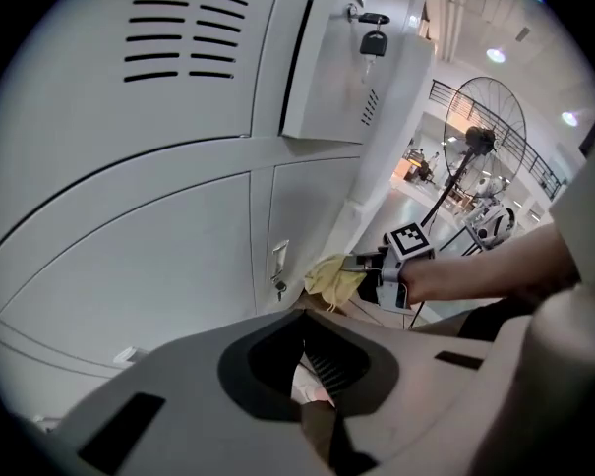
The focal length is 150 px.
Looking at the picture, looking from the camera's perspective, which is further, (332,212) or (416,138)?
(416,138)

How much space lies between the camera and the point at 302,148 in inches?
6.34

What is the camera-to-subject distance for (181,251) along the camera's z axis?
114mm

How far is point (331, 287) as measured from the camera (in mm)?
296

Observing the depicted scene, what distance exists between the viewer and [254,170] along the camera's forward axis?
5.14 inches

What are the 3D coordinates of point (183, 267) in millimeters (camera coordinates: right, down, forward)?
(-112, 29, 124)

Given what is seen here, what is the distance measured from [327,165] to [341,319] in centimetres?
22.5

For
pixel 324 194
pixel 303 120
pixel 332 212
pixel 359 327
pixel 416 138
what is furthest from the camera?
pixel 416 138

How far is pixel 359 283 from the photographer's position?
0.973ft

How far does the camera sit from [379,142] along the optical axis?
1.032ft

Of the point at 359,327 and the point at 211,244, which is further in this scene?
the point at 211,244

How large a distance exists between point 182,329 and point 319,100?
1.078ft

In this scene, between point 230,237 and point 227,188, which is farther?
point 230,237

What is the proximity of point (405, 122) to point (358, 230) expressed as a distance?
0.345 m

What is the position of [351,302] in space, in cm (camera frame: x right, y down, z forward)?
(32.2, 38.6, 81.5)

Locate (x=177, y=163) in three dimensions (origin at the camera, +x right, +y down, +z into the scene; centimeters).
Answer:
(-7.9, -4.9, 7.6)

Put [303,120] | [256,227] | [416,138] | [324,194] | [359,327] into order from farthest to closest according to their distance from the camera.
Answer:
[416,138] > [324,194] > [256,227] > [303,120] > [359,327]

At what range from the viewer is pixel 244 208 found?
5.86 inches

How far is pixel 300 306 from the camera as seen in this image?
860 mm

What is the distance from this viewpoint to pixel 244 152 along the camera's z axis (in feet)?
0.366

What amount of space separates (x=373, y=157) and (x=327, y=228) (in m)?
0.243

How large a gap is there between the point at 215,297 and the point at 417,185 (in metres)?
4.643

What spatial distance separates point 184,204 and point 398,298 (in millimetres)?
311
